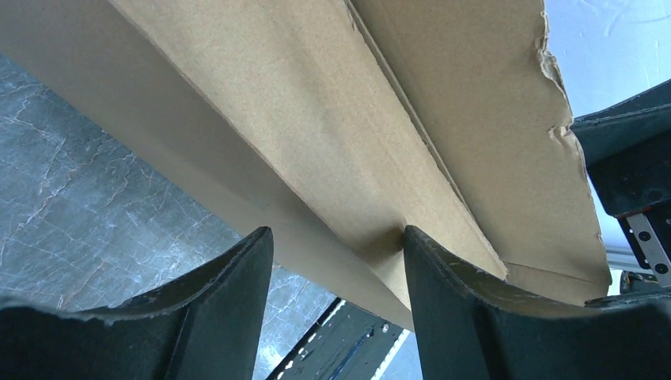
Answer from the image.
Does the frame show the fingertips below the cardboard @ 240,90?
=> Yes.
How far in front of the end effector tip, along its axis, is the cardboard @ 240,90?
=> 0.3 inches or so.
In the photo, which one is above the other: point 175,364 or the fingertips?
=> The fingertips appear above point 175,364 in the photo.
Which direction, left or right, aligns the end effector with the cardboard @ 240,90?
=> My answer: left.
